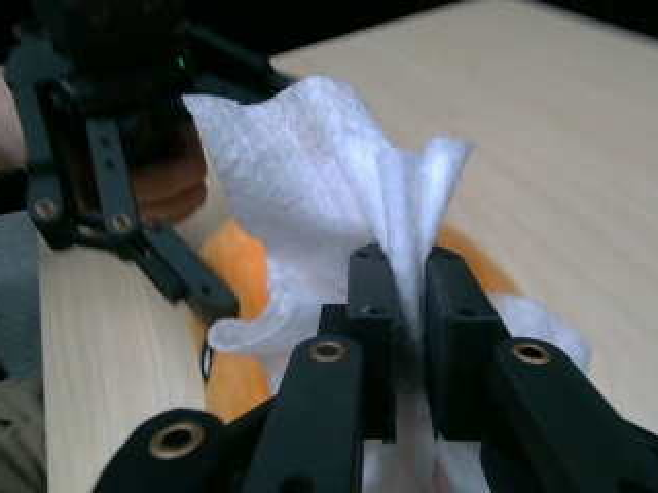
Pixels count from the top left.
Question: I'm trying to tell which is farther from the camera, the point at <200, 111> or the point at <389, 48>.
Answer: the point at <389, 48>

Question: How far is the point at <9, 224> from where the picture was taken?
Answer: approximately 1483 millimetres

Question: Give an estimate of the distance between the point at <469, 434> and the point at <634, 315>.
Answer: approximately 204 millimetres

